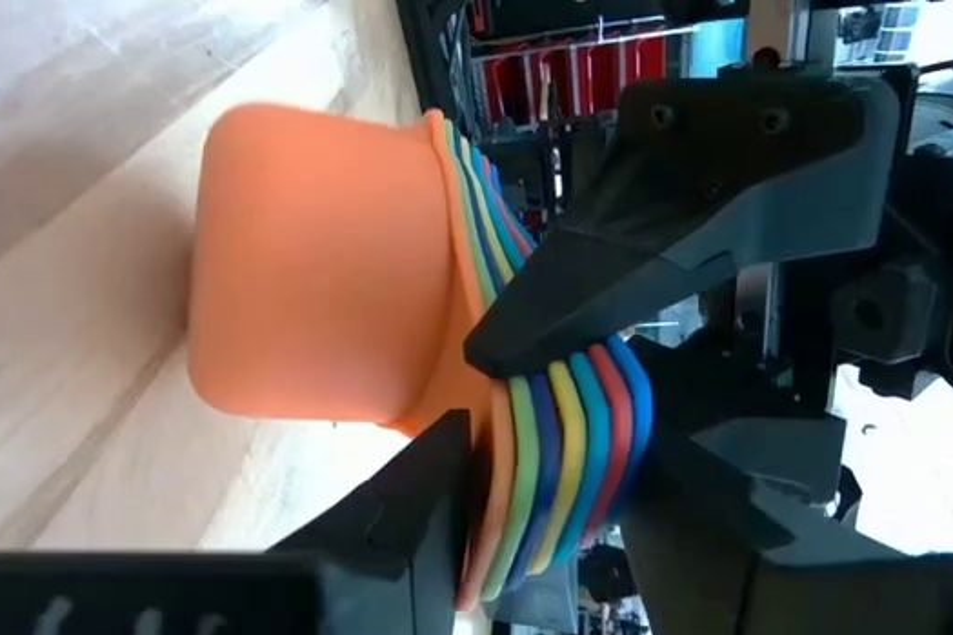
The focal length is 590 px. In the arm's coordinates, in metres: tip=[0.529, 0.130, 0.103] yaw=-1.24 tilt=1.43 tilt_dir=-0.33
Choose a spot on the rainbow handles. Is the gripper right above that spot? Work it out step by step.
Rainbow handles: pixel (557, 430)
Where the gripper would land: (79, 467)
Offset right in the picture ≈ -0.020 m (measured in the arm's xy plane; from this camera angle, the point appears right of the landing spot)
Offset up in the picture ≈ -0.008 m (measured in the arm's xy plane; from this camera angle, the point appears above the landing spot)
Picture right, in the arm's axes = (cos(yaw), sin(yaw)) = (cos(-1.24), sin(-1.24)) = (0.325, -0.946)
Picture up, in the arm's axes = (-sin(yaw), cos(yaw)) = (0.946, 0.325)
Move = offset right × picture right + offset up × picture up = -0.020 × (0.325, -0.946) + (-0.008) × (0.946, 0.325) = (-0.014, 0.016) m
Goal = tip + move = (0.529, 0.130) + (-0.014, 0.016) = (0.515, 0.146) m
Length of the move = √((-0.014)² + 0.016²) = 0.021 m
Lined up (within 0.02 m)? 0.021 ≥ 0.02, so no
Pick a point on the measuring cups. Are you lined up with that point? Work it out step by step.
Measuring cups: pixel (321, 273)
Where the gripper would land: (79, 467)
Offset right in the picture ≈ -0.016 m (measured in the arm's xy plane; from this camera angle, the point appears right of the landing spot)
Offset up in the picture ≈ 0.031 m
Picture right, in the arm's axes = (cos(yaw), sin(yaw)) = (cos(-1.24), sin(-1.24)) = (0.325, -0.946)
Picture up, in the arm's axes = (-sin(yaw), cos(yaw)) = (0.946, 0.325)
Move = offset right × picture right + offset up × picture up = -0.016 × (0.325, -0.946) + 0.031 × (0.946, 0.325) = (0.024, 0.025) m
Goal = tip + move = (0.529, 0.130) + (0.024, 0.025) = (0.553, 0.155) m
Length of the move = √(0.024² + 0.025²) = 0.035 m
Lined up (within 0.02 m)? 0.035 ≥ 0.02, so no
